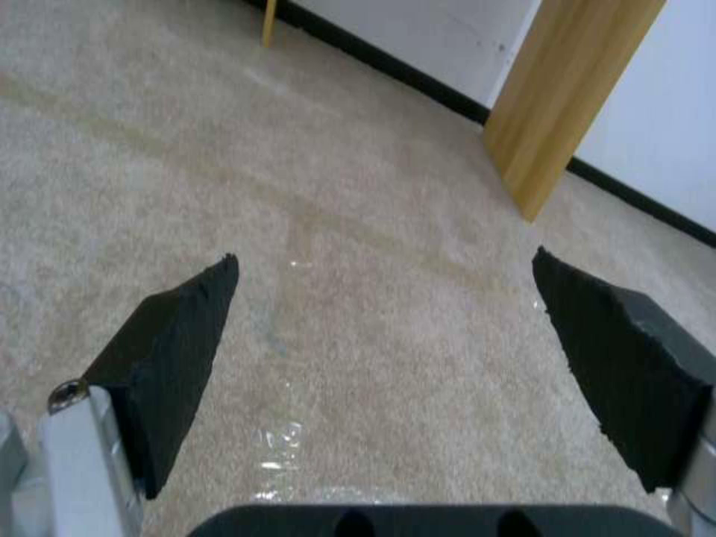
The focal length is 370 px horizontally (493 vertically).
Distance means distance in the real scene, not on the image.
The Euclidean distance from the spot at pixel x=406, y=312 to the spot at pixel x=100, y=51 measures 632mm.
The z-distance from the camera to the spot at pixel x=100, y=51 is 635mm.
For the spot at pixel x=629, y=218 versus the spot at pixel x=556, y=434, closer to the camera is the spot at pixel x=556, y=434.
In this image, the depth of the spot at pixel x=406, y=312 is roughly 543mm.
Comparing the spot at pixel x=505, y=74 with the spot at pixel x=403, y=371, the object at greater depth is the spot at pixel x=505, y=74.
